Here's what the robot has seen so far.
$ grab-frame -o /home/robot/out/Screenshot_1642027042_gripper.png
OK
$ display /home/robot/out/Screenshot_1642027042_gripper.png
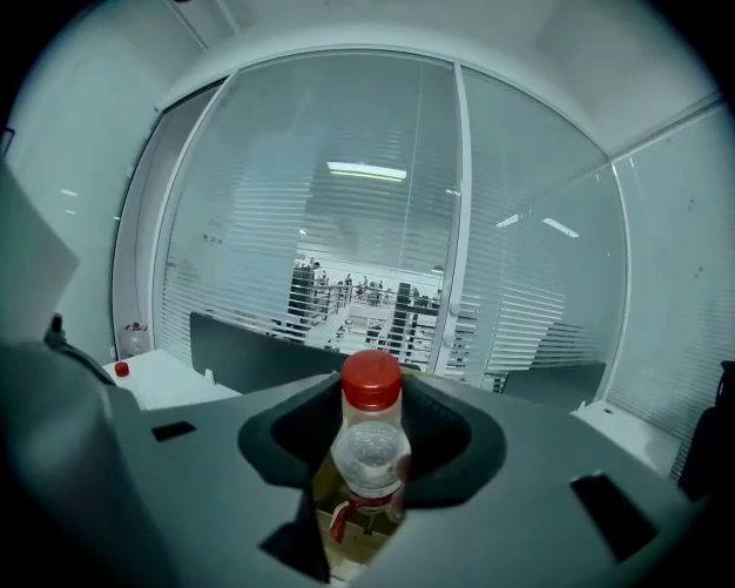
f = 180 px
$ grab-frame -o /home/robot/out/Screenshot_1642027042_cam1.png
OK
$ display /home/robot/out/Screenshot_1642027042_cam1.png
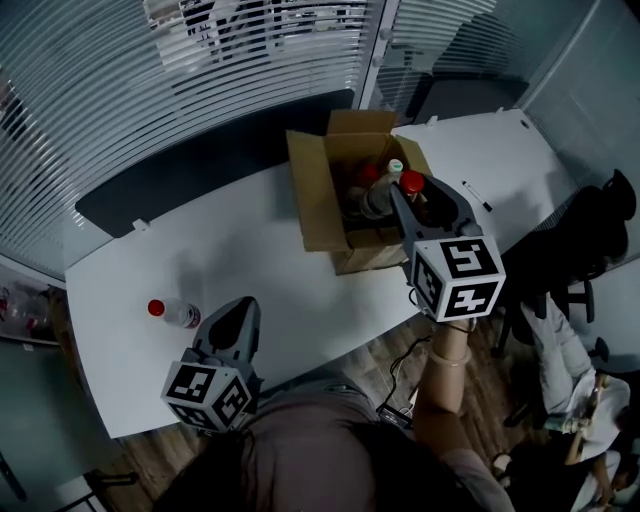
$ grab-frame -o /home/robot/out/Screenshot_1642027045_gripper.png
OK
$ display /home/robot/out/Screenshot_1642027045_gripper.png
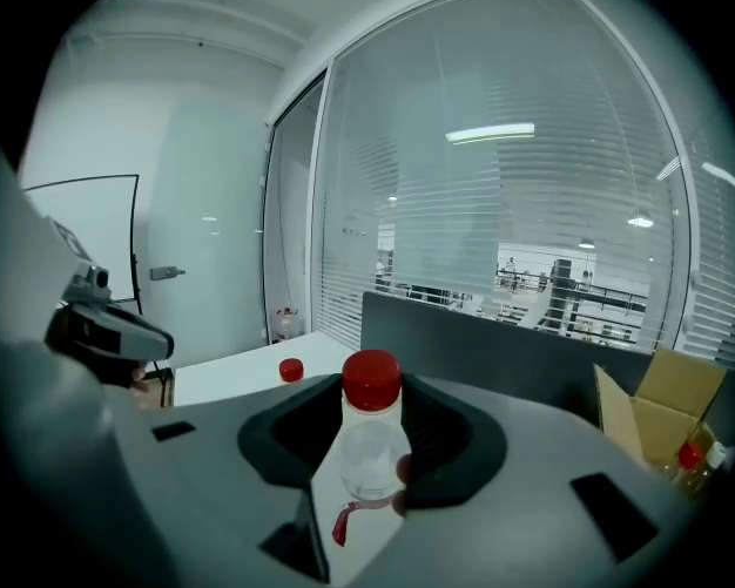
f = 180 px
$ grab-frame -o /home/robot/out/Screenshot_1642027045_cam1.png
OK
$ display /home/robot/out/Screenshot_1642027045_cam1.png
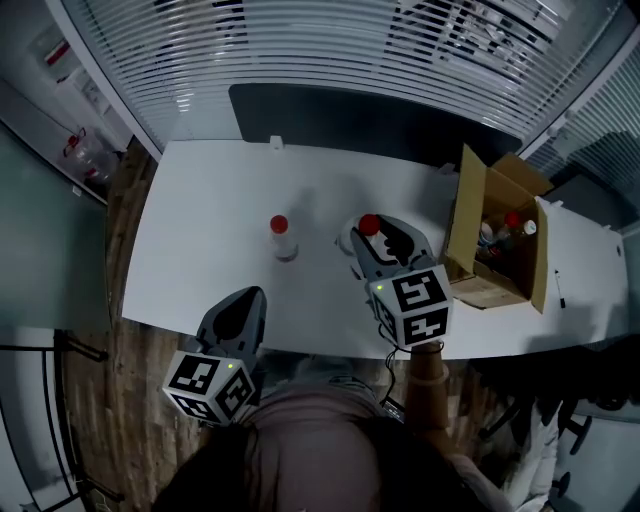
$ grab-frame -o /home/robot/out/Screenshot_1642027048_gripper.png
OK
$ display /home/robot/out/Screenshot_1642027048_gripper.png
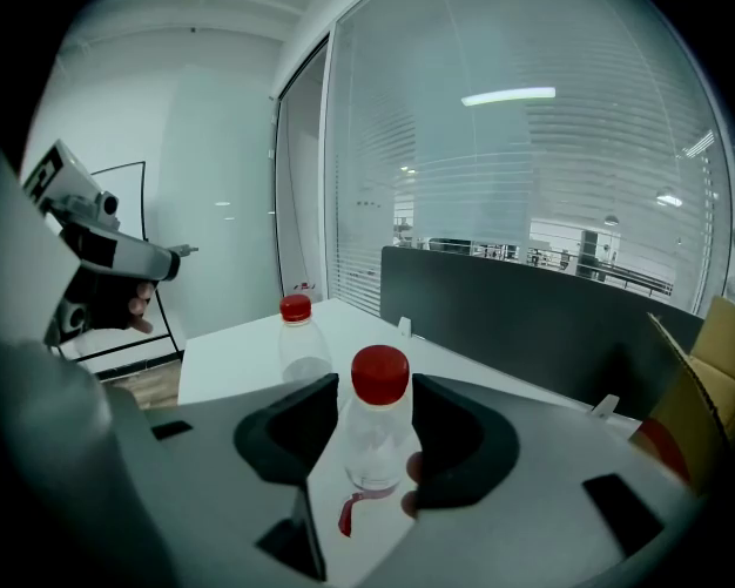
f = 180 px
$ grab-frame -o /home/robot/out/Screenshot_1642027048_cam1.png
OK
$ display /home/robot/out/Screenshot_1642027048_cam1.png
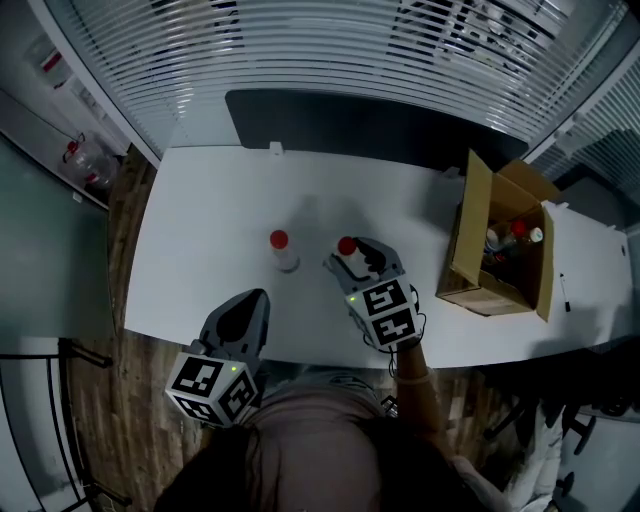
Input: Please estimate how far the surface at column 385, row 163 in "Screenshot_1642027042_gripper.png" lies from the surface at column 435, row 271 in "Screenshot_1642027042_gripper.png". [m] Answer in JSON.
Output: {"value_m": 0.385}
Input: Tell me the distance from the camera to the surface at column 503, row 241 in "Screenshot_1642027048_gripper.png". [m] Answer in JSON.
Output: {"value_m": 0.339}
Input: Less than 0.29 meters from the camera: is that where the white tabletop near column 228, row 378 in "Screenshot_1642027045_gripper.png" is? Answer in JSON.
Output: {"value": false}
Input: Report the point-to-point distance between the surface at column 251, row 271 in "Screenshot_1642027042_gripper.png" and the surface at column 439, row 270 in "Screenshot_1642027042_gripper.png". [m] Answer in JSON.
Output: {"value_m": 0.622}
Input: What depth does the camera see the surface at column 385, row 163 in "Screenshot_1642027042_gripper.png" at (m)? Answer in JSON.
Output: {"value_m": 0.492}
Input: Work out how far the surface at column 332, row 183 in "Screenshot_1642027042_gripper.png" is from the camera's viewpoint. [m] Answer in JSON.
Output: {"value_m": 0.509}
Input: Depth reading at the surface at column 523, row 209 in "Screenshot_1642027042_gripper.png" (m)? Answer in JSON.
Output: {"value_m": 0.460}
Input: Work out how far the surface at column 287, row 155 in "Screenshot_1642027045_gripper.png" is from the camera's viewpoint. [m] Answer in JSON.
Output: {"value_m": 1.566}
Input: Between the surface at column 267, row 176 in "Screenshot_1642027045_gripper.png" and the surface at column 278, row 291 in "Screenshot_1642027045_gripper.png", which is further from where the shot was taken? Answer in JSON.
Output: {"value": "surface at column 278, row 291 in \"Screenshot_1642027045_gripper.png\""}
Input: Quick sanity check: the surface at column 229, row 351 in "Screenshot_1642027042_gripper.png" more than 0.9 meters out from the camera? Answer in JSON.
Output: {"value": false}
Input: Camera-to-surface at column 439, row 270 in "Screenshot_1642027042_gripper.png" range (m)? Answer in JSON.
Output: {"value_m": 0.507}
